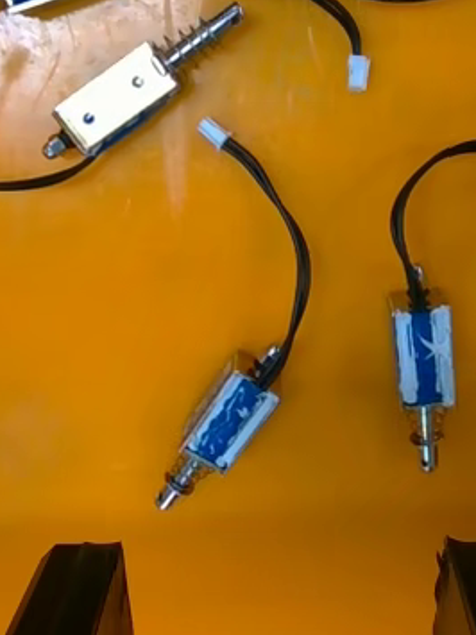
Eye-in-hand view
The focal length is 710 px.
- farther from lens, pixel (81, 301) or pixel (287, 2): pixel (81, 301)
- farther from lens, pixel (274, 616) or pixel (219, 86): pixel (274, 616)
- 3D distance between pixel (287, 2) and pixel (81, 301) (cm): 9.9
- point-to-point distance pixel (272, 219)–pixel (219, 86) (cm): 3.8
